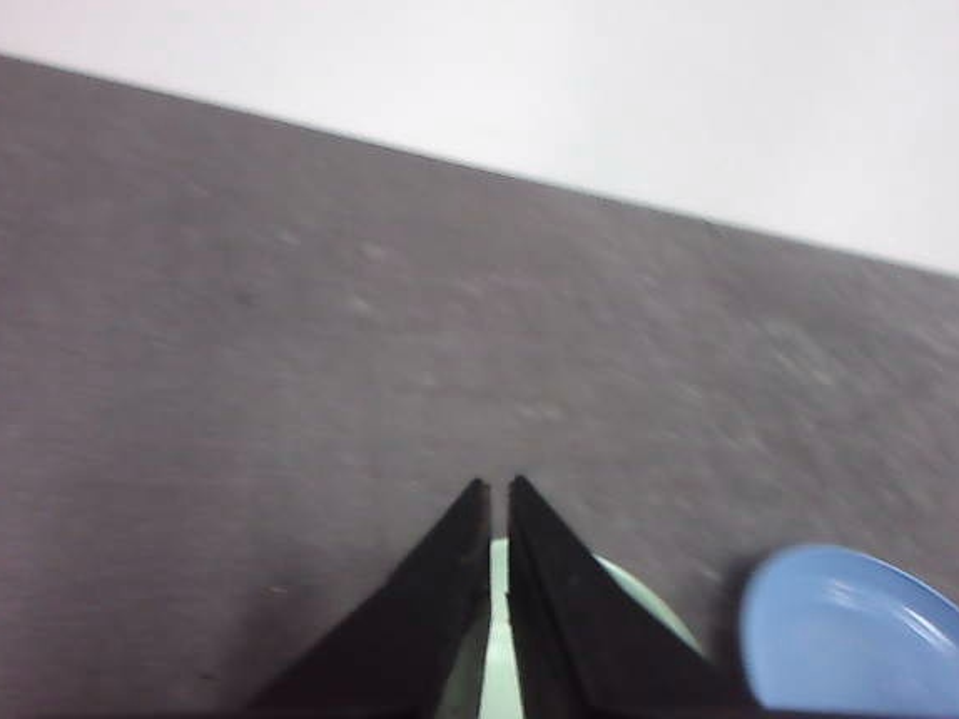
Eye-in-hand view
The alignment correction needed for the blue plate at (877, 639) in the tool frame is 21.8 cm to the right and 25.8 cm down.
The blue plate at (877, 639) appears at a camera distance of 44.2 cm.
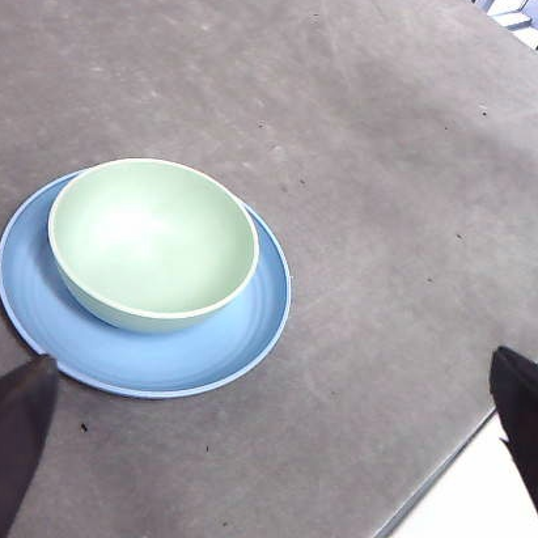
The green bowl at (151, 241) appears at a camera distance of 44.9 cm.
